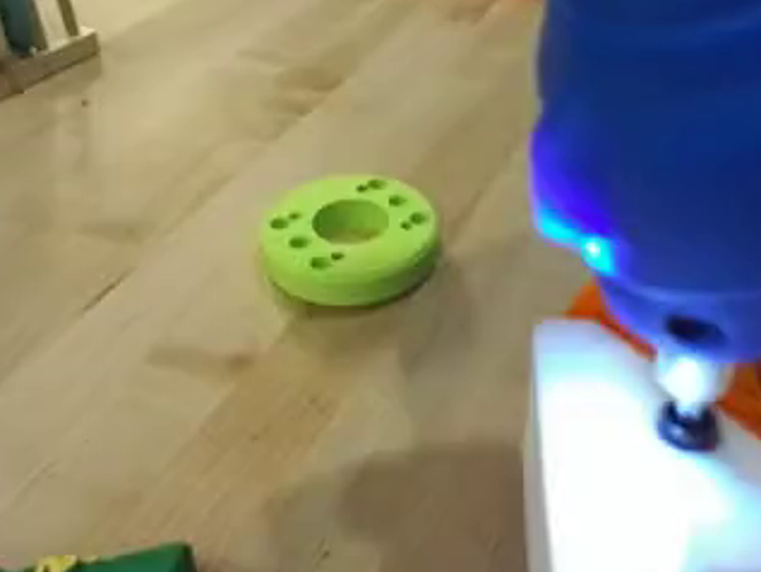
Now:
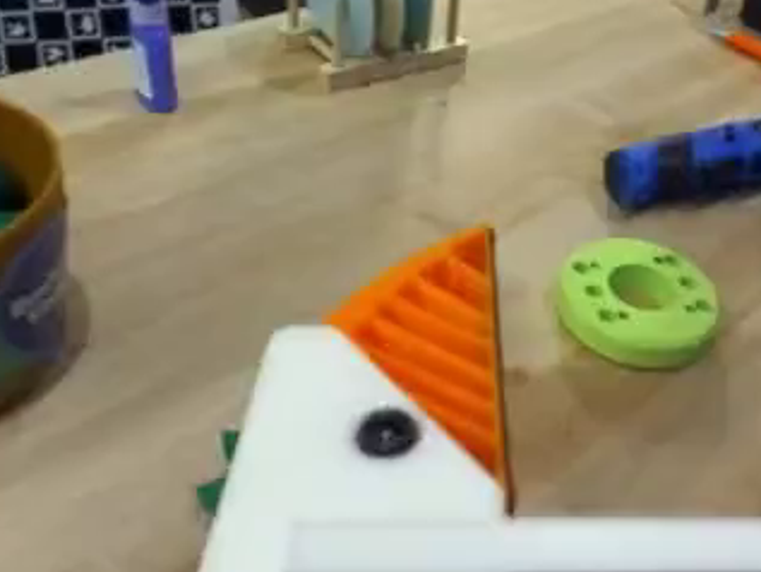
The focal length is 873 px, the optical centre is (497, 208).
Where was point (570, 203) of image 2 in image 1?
[256, 163]
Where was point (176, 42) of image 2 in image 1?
out of view
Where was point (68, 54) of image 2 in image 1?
out of view
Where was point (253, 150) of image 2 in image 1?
out of view
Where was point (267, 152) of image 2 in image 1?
out of view
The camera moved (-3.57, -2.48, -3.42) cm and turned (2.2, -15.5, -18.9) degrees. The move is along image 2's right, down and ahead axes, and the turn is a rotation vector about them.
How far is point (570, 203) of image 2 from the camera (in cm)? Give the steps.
Same point in image 1: (256, 163)
Lens distortion: small
With the camera's turn undone = (256, 163) rotated by (-2.2, 15.5, 18.9) degrees = (515, 162)
Parallax in x = 515 - 570 = -55 px
Pixels from centre = 515 - 497 = 18 px
Depth = (focal length * move right - pixels from centre * move ahead) / parallax = (873 * (-3.57) - 18 * (-3.42)) / (-55) = (-3116.61 - (-61.56)) / (-55) = -3055.05 / (-55) = 55.5 cm
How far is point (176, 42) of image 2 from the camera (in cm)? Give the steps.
Same point in image 1: out of view, so can't triangulate
Depth ≈ 65.9 cm
